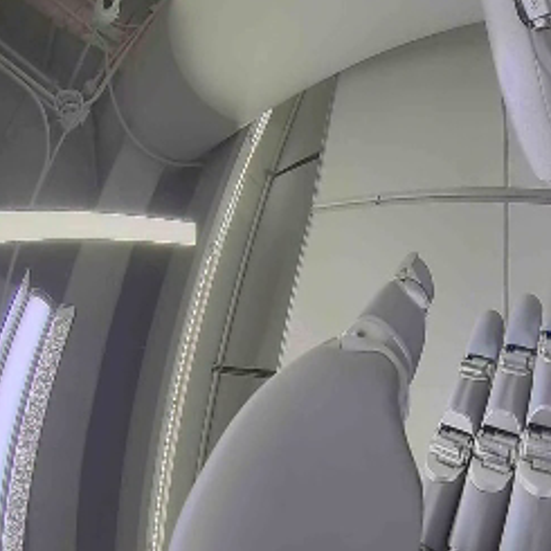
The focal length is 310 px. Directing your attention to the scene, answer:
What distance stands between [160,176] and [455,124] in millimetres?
1917

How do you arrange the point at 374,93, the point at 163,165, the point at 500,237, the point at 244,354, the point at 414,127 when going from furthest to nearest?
1. the point at 163,165
2. the point at 244,354
3. the point at 374,93
4. the point at 414,127
5. the point at 500,237

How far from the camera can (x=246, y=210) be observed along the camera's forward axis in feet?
7.34

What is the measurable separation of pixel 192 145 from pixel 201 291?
3.080 feet

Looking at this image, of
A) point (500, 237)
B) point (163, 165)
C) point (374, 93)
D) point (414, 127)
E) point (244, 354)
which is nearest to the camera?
point (500, 237)

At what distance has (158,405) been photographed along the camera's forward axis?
1.55 metres

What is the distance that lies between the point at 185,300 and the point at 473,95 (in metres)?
1.62

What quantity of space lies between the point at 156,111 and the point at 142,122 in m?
0.12

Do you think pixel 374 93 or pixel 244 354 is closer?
pixel 374 93

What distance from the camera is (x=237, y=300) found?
6.732 feet

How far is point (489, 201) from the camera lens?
0.88 metres

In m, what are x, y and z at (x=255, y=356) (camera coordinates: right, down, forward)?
(-0.122, 0.362, 1.754)

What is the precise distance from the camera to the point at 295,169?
7.091ft

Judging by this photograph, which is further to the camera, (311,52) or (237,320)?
(237,320)

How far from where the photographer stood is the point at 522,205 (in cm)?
79.4

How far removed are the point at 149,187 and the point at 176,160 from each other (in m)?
0.29

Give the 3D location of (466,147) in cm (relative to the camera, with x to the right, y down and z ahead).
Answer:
(69.2, -44.6, 101.8)

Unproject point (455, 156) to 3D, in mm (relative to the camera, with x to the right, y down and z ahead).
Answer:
(653, -411, 1038)

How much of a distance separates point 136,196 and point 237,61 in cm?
94.5

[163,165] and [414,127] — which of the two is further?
[163,165]

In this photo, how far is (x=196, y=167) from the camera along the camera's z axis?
7.965 ft

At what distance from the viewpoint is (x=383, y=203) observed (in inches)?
46.72

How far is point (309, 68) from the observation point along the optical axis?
166.1cm
